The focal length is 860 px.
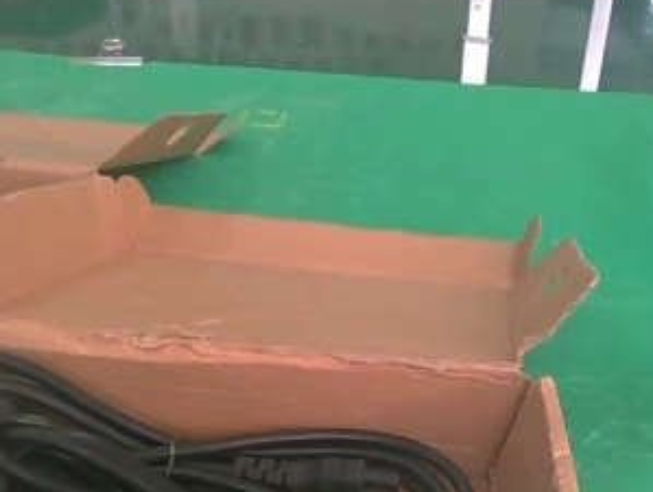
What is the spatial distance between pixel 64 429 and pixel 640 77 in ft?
10.54

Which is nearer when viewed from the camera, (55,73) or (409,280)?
(409,280)

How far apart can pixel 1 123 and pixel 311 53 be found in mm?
2713

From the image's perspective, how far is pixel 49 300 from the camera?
399mm

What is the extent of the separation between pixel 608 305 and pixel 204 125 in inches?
11.58

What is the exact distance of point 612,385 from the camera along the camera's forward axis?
395 millimetres

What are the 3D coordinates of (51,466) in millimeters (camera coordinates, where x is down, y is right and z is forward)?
(76, -95, 294)

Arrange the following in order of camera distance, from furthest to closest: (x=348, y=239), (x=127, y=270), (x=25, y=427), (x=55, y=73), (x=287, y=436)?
1. (x=55, y=73)
2. (x=348, y=239)
3. (x=127, y=270)
4. (x=287, y=436)
5. (x=25, y=427)

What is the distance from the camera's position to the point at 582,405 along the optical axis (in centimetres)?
38.1

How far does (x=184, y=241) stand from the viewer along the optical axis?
1.711 ft

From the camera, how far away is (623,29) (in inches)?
146.58

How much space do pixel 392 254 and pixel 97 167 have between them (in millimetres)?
193

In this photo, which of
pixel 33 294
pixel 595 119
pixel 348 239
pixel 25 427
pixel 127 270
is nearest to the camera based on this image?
pixel 25 427

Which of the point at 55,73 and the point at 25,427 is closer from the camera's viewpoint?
the point at 25,427

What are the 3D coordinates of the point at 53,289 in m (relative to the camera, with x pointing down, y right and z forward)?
(0.021, -0.129, 0.412)

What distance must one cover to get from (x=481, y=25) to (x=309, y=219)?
1.34 metres

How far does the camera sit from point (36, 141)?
0.67 meters

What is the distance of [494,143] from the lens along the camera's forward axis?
674 mm

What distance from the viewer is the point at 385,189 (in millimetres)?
599

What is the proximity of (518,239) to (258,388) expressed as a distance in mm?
251

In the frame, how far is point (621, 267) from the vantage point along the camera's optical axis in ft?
1.63

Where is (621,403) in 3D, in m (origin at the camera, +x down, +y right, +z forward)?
(0.072, 0.136, 0.382)

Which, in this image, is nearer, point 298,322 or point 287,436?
point 287,436
